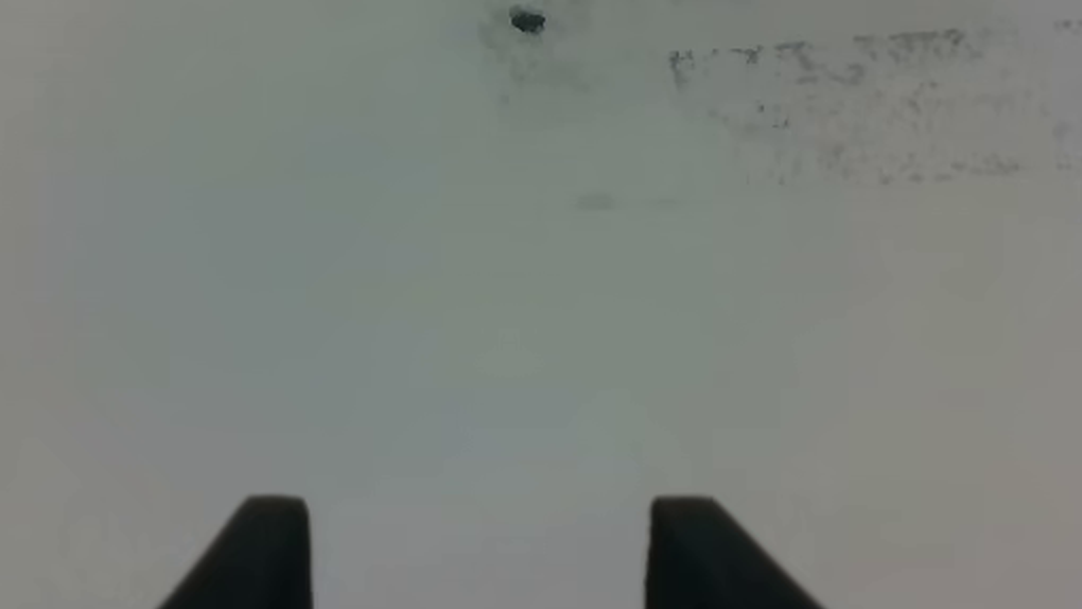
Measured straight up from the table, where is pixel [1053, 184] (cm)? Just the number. 0.0
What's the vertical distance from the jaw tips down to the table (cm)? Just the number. 19.5
